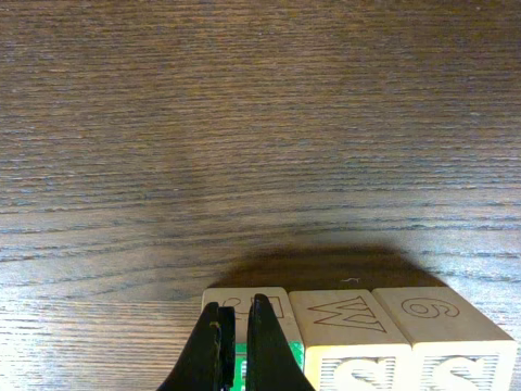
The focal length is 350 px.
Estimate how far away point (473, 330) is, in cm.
10.4
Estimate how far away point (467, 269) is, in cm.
12.8
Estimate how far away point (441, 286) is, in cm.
12.9
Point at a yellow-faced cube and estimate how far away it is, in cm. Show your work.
Position in the image: (355, 343)
Edge pixels: (303, 340), (406, 340)
Span in pixels = 406 - 303 = 103 px
Real span ≈ 3.0 cm
Depth = focal length * real span / span in pixels = 350 * 3.0 / 103 = 10.2 cm
